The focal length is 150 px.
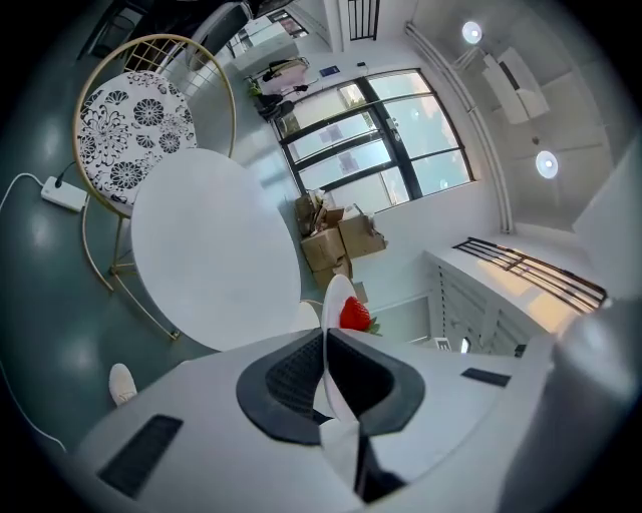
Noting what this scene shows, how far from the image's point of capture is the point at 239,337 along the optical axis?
222 millimetres

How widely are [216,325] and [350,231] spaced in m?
2.725

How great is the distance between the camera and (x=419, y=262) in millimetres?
3243

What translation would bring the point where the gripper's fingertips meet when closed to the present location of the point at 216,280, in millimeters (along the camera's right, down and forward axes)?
(-189, -11, 115)

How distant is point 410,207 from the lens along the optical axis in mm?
2982

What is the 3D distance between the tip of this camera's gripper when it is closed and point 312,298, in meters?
2.363

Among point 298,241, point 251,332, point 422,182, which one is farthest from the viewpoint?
point 422,182

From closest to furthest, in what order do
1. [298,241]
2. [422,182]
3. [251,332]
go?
[251,332] < [298,241] < [422,182]

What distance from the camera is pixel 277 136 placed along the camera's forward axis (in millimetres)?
3136

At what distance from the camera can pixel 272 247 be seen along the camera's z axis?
17.32 inches

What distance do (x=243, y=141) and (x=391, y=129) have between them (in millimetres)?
3222

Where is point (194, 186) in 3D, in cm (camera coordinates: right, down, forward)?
(-24.3, -12.9, 22.1)

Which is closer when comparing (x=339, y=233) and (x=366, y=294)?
(x=339, y=233)

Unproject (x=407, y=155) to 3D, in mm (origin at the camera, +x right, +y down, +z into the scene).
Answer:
(1969, -2317, 2900)

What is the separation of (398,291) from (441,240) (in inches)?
62.90

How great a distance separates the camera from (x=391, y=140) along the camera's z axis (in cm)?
286.8

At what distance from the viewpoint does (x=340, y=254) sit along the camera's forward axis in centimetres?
278.5

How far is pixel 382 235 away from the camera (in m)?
2.752

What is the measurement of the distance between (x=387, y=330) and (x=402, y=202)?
345.0 centimetres

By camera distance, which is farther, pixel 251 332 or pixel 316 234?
pixel 316 234

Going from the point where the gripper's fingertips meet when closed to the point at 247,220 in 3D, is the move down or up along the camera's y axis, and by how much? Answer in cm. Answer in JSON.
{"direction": "up", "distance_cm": 14.1}

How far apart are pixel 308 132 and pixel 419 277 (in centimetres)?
444.4

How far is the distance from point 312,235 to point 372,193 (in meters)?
1.893

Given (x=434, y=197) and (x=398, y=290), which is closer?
(x=434, y=197)

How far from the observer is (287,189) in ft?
9.177

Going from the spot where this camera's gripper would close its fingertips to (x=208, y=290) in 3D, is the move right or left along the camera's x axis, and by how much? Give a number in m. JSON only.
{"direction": "left", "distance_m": 0.189}

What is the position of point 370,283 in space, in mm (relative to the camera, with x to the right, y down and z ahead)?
(1159, 689, 3584)
